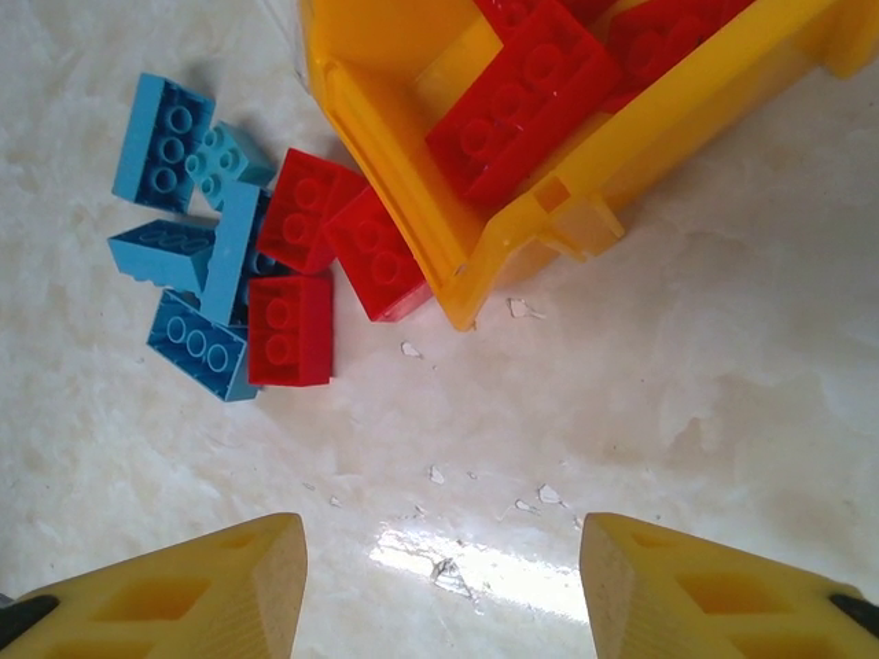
Query: Across the image, toward the red lego at (316, 186), which way does the blue brick at (169, 122) need to go? Left or right?
Result: Right.
Query: Along the gripper's pointing axis, does a displacement of 54 centimeters bring the fingertips beyond the plane level with the blue brick at (169, 122)?
Result: Yep.
